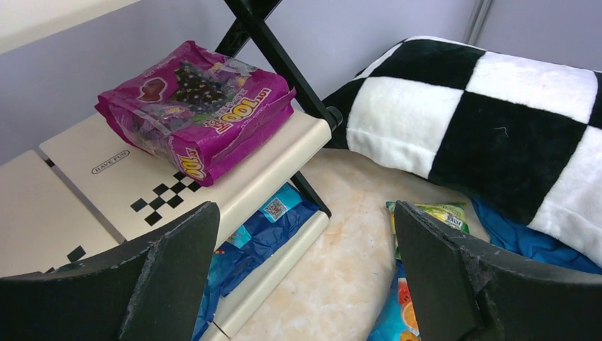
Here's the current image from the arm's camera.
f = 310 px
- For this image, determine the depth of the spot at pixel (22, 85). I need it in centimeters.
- 40.8 centimeters
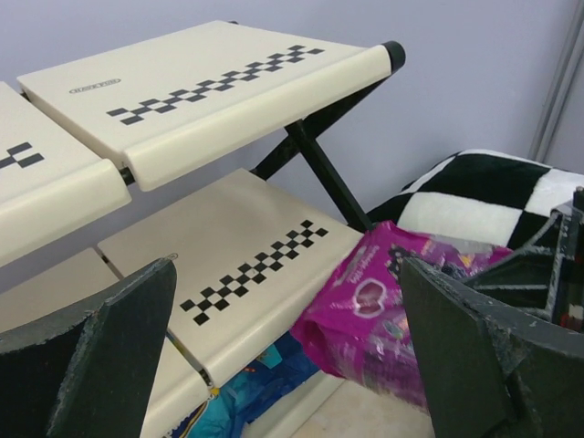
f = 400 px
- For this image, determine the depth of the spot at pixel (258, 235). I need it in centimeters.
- 46.9 centimeters
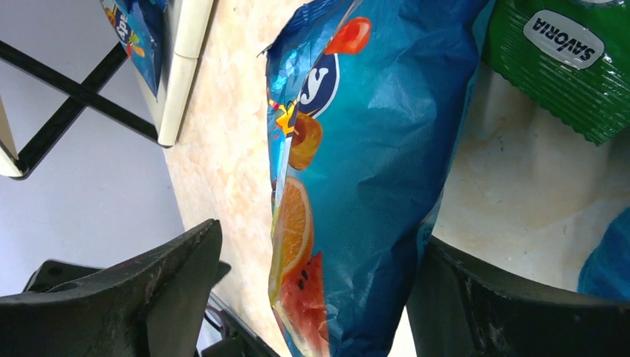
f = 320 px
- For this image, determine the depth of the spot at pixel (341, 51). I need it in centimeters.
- 10.6 centimeters
